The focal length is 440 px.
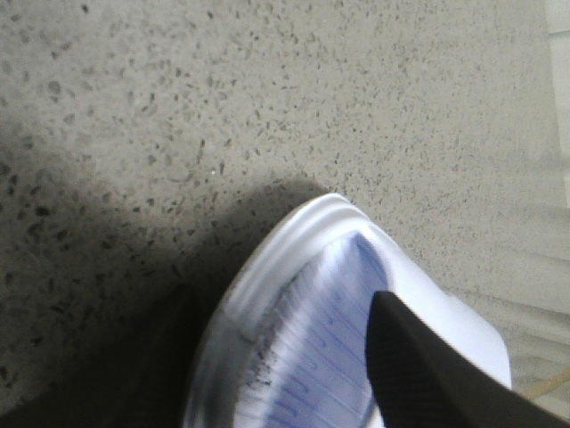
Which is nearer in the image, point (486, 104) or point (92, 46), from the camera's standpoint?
point (92, 46)

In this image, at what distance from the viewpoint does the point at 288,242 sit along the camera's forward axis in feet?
0.415

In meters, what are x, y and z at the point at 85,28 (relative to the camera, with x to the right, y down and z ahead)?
(-0.044, -0.037, 0.098)

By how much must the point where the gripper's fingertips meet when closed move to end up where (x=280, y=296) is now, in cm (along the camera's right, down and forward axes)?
(-0.1, -0.4, 1.0)

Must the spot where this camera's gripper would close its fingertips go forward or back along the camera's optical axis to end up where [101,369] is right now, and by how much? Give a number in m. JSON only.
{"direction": "back", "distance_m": 0.043}

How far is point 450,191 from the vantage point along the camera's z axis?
0.263 m

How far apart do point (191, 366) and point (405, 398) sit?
0.050 meters

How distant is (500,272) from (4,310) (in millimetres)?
356

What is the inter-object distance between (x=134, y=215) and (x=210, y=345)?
38 millimetres

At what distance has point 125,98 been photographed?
0.107 m

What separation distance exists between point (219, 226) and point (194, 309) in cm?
3.4

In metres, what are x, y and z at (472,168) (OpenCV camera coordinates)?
(0.121, -0.018, 0.286)

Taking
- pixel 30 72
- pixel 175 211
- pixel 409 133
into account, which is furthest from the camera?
pixel 409 133

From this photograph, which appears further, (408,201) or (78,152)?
(408,201)

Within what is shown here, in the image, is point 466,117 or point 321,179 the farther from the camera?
point 466,117

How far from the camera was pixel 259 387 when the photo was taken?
0.124 m

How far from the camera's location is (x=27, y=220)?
0.308ft

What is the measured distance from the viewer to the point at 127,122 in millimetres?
108

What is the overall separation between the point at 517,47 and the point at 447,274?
0.179m

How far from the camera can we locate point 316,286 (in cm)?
14.0

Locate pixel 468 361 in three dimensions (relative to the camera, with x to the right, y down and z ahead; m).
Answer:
(0.034, 0.031, 0.083)

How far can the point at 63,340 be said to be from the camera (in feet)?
0.336

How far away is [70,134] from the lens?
0.098 metres

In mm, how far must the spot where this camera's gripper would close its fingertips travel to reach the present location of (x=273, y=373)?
22

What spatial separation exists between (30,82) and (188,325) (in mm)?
62

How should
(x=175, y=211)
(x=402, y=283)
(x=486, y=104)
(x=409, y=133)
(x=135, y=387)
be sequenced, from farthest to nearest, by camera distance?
(x=486, y=104), (x=409, y=133), (x=402, y=283), (x=175, y=211), (x=135, y=387)

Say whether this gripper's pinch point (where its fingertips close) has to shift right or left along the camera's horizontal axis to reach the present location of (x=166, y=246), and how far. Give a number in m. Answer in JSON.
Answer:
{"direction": "left", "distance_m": 0.032}
